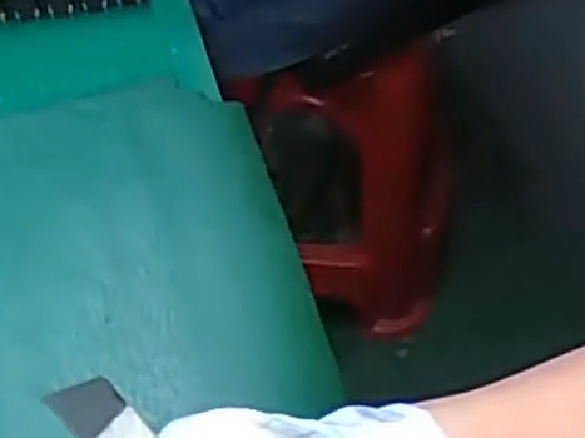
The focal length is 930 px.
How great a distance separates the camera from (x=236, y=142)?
0.50 metres

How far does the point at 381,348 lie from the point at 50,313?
34.52 inches

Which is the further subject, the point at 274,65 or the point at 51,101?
the point at 274,65

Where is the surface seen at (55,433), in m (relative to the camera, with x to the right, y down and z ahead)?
(-0.100, 0.091, 0.387)

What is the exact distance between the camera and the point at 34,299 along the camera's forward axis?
44.1 centimetres

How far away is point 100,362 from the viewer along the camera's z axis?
0.41m

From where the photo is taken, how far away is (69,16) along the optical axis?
23.53 inches

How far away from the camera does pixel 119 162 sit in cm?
49.4

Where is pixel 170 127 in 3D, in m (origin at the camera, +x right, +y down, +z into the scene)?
(-0.067, -0.051, 0.508)

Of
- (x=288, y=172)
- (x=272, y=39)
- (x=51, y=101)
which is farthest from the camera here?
(x=288, y=172)

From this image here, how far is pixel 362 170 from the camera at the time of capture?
4.452 feet

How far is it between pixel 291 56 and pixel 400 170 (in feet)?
1.67

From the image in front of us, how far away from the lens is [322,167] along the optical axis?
1342mm

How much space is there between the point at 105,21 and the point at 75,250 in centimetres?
19.3

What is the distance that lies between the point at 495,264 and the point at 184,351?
3.768 feet

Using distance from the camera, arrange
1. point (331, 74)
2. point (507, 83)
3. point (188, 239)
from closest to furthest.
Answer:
point (188, 239) < point (331, 74) < point (507, 83)

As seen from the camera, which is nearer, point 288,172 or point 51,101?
point 51,101

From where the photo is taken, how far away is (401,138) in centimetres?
135.5

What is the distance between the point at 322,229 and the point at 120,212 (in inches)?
39.35

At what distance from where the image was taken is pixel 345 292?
1207mm

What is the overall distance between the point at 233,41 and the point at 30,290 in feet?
1.57

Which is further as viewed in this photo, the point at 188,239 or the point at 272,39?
the point at 272,39

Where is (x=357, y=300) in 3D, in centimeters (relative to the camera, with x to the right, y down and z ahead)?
(8.3, 10.6, 122.8)
